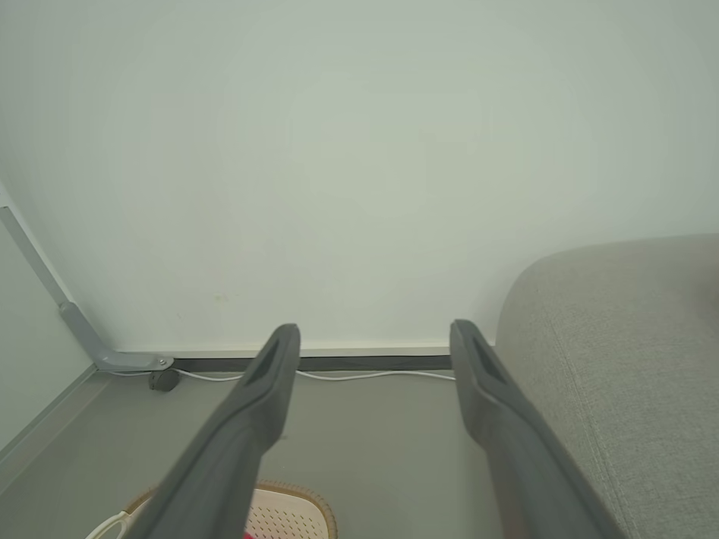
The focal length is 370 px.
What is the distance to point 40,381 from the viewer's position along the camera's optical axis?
0.795 metres

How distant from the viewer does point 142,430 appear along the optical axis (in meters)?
0.801

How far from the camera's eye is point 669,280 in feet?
1.155

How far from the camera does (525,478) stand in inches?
2.45

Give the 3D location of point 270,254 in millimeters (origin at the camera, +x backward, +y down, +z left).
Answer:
(-747, -29, 178)

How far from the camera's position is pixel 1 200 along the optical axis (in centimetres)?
75.3

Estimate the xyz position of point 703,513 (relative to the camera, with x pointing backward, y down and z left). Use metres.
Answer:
(-0.180, 0.133, -0.188)

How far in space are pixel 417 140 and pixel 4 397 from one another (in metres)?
0.940

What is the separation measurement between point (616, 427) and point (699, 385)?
0.213 feet

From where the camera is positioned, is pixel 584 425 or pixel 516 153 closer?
pixel 584 425

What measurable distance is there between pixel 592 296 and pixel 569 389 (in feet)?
0.394

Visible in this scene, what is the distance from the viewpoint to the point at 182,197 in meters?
0.715

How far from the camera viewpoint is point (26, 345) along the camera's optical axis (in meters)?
0.778

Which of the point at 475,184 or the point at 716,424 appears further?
the point at 475,184

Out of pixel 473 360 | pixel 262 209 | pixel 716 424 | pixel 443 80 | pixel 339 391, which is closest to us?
pixel 473 360

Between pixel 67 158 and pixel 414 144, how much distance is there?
645 millimetres

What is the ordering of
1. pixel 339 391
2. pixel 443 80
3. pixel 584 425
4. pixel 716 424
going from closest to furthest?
pixel 716 424
pixel 584 425
pixel 443 80
pixel 339 391

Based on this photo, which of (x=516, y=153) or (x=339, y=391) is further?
(x=339, y=391)

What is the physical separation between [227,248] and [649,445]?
71.8 cm

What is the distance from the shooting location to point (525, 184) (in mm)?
596

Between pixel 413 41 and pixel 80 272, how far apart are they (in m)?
0.851

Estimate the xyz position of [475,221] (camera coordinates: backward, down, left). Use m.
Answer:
(-0.641, -0.083, -0.197)

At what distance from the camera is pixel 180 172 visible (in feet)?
2.270
